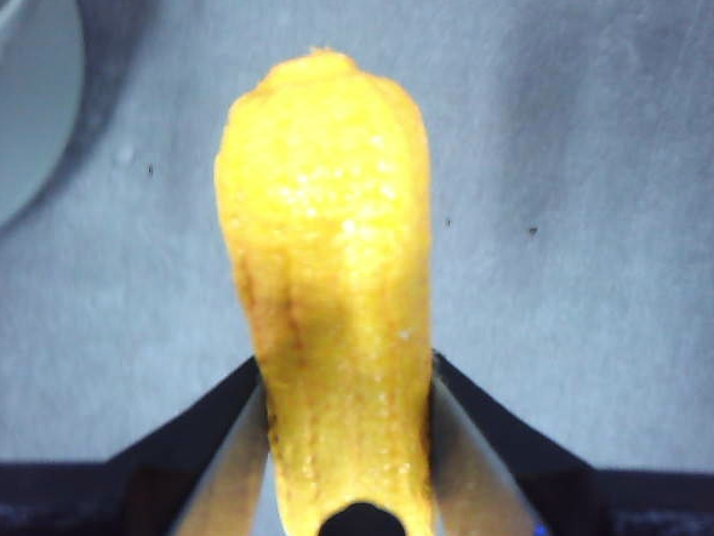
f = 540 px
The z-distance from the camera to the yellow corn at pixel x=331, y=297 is 145 millimetres.
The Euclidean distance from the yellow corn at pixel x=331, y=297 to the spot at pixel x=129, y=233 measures 265 millimetres.
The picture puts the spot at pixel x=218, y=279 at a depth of 362 millimetres.
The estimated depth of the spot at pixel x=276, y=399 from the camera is 161 millimetres.
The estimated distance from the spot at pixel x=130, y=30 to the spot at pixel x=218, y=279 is 175 millimetres.
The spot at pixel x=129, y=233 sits 364 millimetres from the camera.
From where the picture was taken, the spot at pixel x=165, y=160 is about 362 millimetres away.
